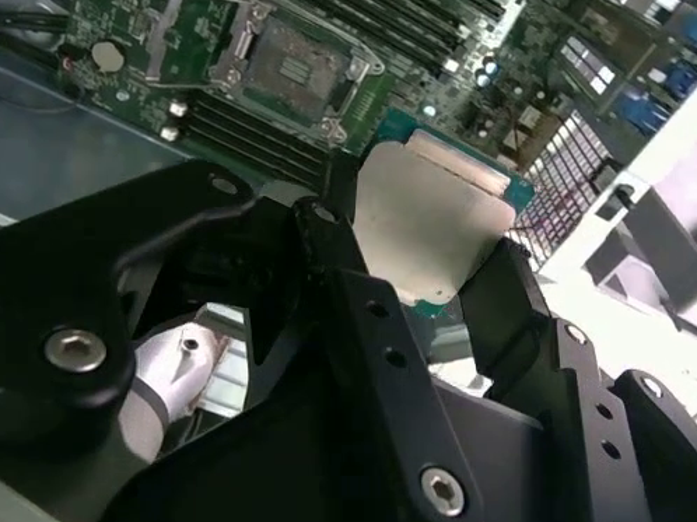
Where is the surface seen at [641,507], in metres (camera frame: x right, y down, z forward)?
(0.041, 0.035, 0.076)

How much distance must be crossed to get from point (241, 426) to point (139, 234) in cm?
3.5

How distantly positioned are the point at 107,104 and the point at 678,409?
400 millimetres

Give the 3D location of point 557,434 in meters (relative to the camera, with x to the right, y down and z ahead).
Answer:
(0.035, 0.029, 0.090)

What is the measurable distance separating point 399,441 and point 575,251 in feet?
0.736

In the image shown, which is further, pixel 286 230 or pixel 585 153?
pixel 585 153

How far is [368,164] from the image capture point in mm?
139

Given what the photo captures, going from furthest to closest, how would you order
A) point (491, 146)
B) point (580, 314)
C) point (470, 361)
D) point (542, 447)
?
point (580, 314)
point (491, 146)
point (470, 361)
point (542, 447)

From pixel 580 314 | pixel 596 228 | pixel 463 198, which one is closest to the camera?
pixel 463 198

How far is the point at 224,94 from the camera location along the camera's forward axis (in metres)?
0.386

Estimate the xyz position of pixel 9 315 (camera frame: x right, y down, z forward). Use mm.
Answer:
(-38, 6, 65)

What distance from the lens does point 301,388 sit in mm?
80

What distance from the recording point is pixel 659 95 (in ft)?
0.812

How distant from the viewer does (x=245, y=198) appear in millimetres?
108

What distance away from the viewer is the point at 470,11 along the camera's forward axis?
0.342 metres

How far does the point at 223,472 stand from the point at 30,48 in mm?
426

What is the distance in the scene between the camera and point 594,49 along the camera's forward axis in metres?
0.296

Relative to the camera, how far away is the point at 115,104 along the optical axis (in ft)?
1.304

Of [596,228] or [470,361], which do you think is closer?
[596,228]

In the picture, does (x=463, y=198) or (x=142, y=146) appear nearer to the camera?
(x=463, y=198)

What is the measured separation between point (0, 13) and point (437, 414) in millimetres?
425

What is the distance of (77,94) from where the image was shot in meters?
0.391

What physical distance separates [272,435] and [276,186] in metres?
0.070
